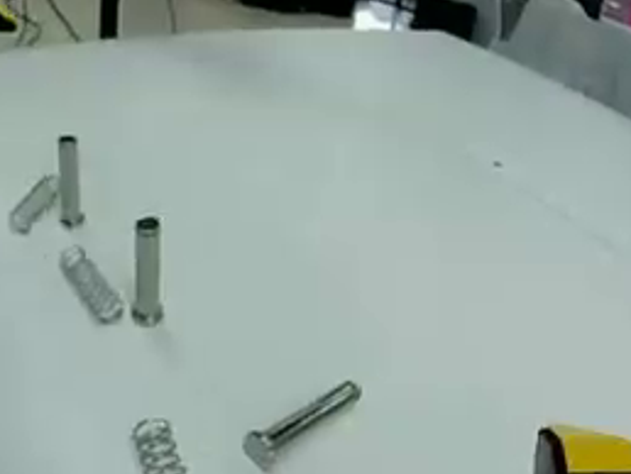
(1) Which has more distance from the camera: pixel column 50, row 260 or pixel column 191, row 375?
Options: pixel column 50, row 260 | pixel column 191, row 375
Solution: pixel column 50, row 260
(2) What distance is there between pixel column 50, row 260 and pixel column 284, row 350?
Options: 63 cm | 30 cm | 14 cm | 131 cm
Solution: 14 cm
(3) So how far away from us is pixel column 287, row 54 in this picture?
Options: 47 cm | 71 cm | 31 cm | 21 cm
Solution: 71 cm
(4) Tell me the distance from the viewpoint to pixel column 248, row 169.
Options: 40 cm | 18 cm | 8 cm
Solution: 40 cm
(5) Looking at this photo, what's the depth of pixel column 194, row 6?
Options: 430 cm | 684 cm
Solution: 430 cm
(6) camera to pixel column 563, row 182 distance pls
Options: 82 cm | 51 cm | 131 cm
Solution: 51 cm
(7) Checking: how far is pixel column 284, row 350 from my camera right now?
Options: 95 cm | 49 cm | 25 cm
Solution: 25 cm
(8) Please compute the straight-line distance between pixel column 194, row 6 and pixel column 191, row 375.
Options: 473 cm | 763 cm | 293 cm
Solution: 473 cm
